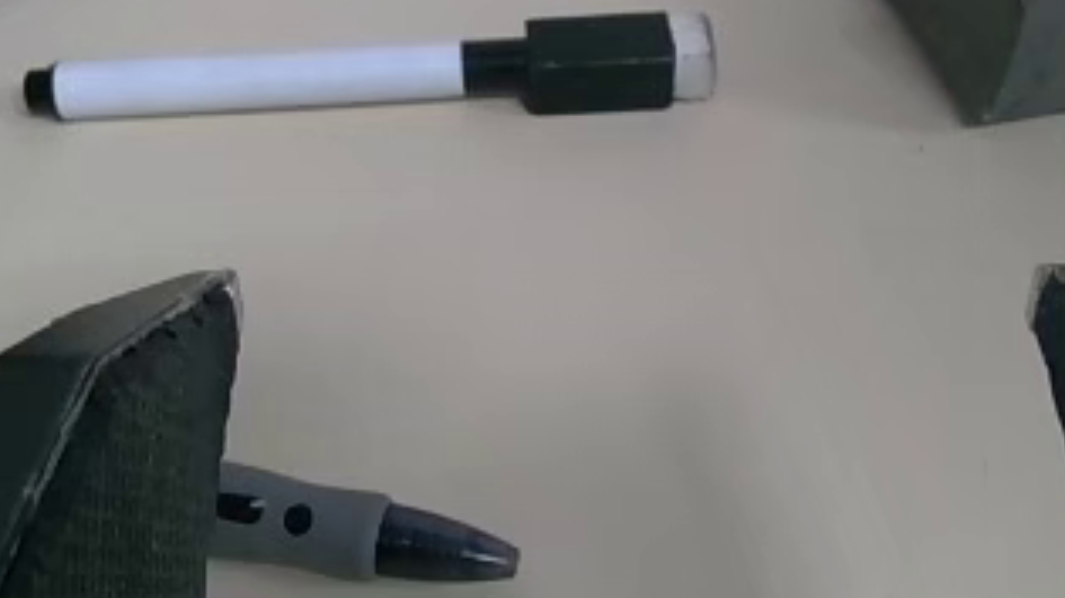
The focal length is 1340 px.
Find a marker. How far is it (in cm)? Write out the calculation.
Location: (576, 62)
Opposite edges: (25, 94), (713, 58)
Size in pixels = sqrt((713 - 25)^2 + (94 - 58)^2) = 689 px
True size ≈ 11.1 cm
Distance from the camera = focal length * true size / size in pixels = 1340 * 11.1 / 689 = 21.6 cm
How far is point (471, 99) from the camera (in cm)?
21.9
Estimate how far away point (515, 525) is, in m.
0.162
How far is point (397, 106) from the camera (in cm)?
21.8
